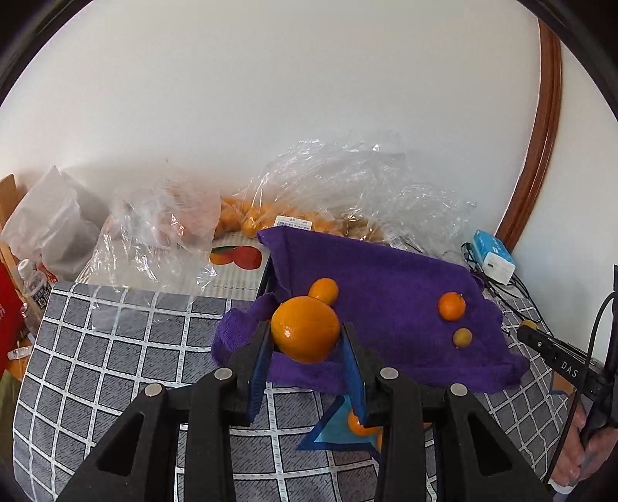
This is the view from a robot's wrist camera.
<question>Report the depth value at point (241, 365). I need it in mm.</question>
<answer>Maybe 81mm.</answer>
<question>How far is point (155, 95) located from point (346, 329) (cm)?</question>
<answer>46.8cm</answer>
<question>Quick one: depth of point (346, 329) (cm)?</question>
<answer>Looks like 10.8cm.</answer>
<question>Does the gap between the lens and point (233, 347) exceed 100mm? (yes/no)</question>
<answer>Yes</answer>
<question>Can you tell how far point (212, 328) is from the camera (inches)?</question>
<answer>It's about 8.7in away.</answer>
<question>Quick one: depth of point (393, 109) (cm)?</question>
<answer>Roughly 34.5cm from the viewpoint.</answer>
